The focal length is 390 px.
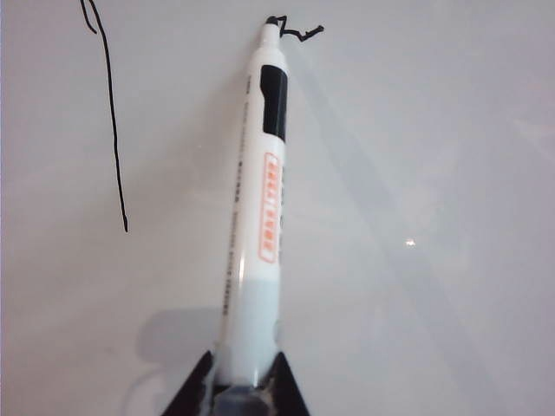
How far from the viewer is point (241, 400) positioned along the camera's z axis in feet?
0.260

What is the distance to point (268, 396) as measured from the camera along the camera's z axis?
0.263 feet

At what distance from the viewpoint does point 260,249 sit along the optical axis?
0.102 m

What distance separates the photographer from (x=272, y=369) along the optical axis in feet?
0.294

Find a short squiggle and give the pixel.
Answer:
(299,33)

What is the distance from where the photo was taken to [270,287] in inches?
3.90

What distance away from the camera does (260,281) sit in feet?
0.322

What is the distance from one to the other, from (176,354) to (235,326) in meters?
0.180

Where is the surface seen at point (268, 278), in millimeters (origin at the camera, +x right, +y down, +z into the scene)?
(-4, 18, 100)

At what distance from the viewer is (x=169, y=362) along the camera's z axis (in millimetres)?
255

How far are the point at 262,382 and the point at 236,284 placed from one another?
0.023 meters

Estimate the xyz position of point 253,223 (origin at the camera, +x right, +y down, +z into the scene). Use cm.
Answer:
(-0.8, 0.4, 10.4)

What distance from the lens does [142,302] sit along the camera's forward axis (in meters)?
0.237
